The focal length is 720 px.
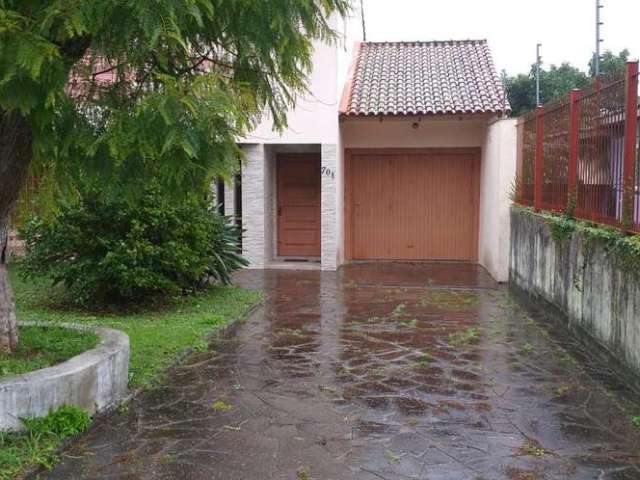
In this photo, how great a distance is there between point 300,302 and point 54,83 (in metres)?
6.98

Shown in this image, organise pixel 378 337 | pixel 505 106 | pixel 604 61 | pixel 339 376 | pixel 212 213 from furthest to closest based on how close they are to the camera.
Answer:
pixel 604 61 → pixel 505 106 → pixel 212 213 → pixel 378 337 → pixel 339 376

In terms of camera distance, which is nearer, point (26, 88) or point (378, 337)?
point (26, 88)

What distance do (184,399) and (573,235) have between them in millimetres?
4588

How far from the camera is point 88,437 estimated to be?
4.71 m

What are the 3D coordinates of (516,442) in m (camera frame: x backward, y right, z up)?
(-4.70, 1.29, -1.33)

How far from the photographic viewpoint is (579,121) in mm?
8094

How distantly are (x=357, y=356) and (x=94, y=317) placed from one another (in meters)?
3.53

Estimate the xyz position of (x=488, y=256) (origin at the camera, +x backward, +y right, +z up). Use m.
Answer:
(-13.76, 3.23, -0.32)

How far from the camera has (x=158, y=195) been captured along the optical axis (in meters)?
8.41

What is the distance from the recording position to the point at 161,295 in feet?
32.0

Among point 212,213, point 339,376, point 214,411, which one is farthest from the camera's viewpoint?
point 212,213

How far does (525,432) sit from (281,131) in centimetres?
273

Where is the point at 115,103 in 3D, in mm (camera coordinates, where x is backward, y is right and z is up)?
(-4305, -1226, 818)

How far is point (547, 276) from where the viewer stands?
29.6 feet

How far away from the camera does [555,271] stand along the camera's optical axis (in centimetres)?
859

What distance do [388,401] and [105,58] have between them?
3.24m

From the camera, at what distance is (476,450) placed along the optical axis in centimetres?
456

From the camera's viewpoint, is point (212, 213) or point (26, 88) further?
point (212, 213)

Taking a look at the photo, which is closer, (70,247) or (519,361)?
(519,361)

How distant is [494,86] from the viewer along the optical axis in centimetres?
1444

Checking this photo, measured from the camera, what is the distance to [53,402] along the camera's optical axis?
183 inches

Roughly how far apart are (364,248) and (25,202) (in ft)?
31.8
